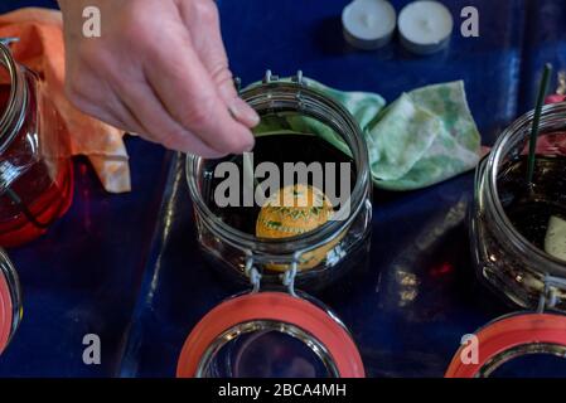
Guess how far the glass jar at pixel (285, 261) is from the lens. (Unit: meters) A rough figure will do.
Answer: 0.66 m.
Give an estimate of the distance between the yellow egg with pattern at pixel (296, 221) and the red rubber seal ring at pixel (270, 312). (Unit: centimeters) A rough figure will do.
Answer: 6 cm.
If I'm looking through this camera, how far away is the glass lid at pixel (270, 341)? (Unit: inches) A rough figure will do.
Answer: 28 in.
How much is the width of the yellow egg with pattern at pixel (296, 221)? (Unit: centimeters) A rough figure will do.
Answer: 4 cm.
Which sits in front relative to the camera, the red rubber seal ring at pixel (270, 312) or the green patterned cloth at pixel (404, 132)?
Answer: The red rubber seal ring.
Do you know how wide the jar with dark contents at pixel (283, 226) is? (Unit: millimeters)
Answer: 115 mm.
